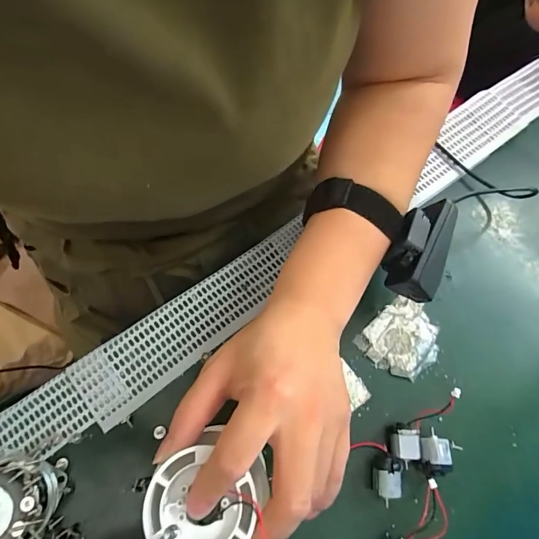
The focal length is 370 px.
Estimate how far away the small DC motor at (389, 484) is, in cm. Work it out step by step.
Endpoints: (387, 454), (386, 507)
Actual size ~ 3.6 cm
Size in the image = sqrt((387 - 386)**2 + (507 - 454)**2) = 53 px
Distance = focal length * actual size / size in the image = 370 * 3.6 / 53 = 25.1 cm
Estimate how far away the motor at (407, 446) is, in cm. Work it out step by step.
Endpoints: (406, 428), (407, 467)
Actual size ~ 2.8 cm
Size in the image = sqrt((407 - 406)**2 + (467 - 428)**2) = 39 px
Distance = focal length * actual size / size in the image = 370 * 2.8 / 39 = 26.6 cm
